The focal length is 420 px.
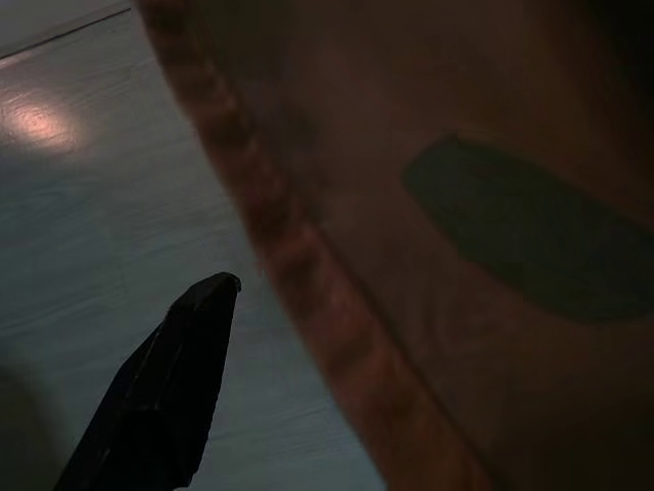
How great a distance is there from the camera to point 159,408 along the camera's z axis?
0.225 ft

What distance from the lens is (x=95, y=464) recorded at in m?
0.062

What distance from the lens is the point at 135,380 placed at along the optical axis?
72 millimetres

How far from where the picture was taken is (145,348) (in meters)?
0.081

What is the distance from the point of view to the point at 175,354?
76mm

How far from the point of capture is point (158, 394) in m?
0.069

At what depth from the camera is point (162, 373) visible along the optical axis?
7.2 centimetres

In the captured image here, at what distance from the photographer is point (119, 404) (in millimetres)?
69

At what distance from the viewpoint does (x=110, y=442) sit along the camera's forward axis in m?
0.064
